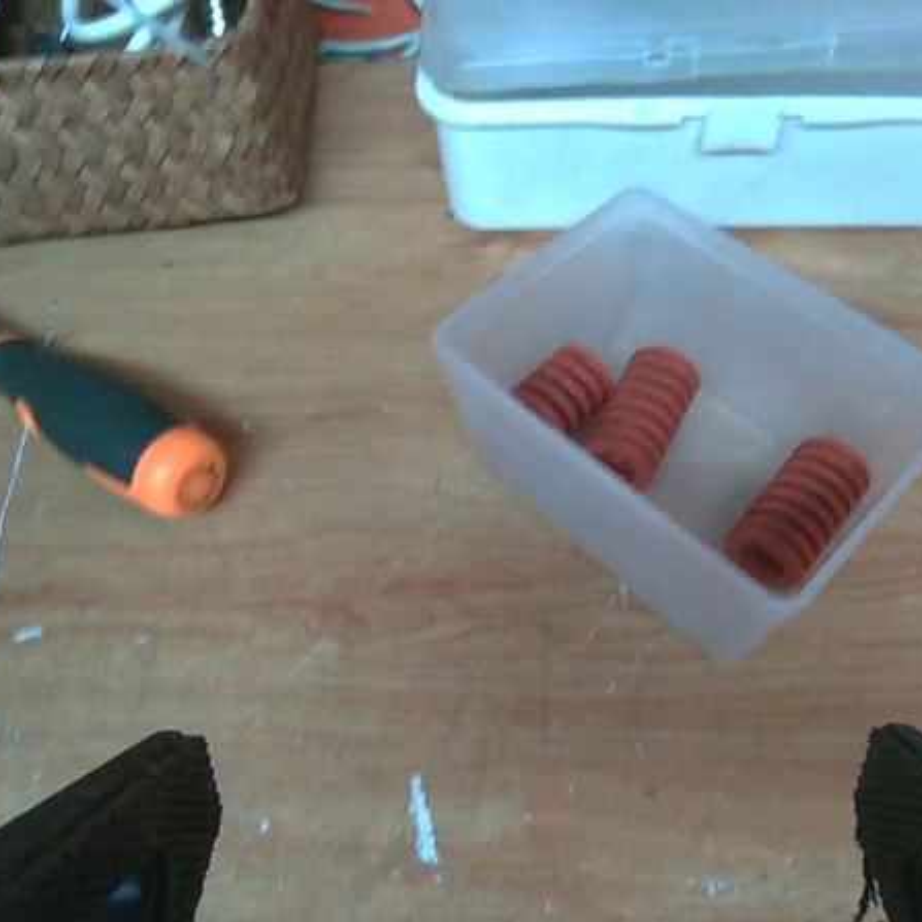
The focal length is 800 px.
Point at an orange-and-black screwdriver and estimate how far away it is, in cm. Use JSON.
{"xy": [100, 415], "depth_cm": 29.1}
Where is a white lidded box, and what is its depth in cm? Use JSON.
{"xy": [733, 104], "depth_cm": 32.4}
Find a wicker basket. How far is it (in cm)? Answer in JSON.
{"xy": [83, 114], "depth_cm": 32.9}
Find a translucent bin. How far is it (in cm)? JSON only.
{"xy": [846, 382], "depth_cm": 27.9}
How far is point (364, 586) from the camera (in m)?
0.294
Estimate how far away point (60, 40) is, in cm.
36.3
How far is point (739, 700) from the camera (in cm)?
27.2
